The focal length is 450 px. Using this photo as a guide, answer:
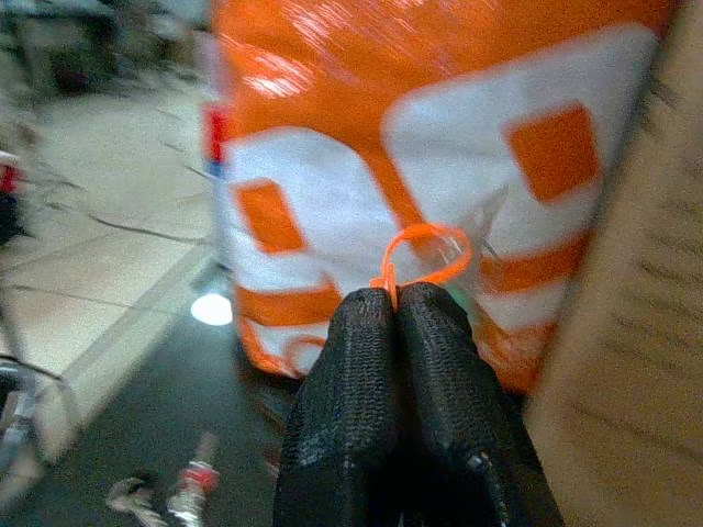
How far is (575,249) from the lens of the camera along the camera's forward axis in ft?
0.993

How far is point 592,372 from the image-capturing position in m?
0.221

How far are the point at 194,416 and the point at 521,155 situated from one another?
319 millimetres

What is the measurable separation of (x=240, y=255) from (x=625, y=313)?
10.85 inches

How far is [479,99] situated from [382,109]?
5.7 cm

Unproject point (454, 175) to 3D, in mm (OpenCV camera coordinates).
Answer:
(64, -53, 276)

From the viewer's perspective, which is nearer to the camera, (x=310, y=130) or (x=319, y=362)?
(x=319, y=362)

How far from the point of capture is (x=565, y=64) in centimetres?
24.2

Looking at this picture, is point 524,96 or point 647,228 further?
point 524,96

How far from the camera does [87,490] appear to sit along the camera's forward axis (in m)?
0.311

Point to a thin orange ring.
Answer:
(427,255)

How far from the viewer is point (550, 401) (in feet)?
0.874

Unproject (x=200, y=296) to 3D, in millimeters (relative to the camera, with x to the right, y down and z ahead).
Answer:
(-175, 44, 517)

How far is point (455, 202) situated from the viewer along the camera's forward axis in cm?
28.4

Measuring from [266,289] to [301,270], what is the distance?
0.042 m

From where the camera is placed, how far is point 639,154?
0.231 meters

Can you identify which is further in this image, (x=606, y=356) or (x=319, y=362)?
(x=606, y=356)

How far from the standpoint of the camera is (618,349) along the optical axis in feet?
0.680
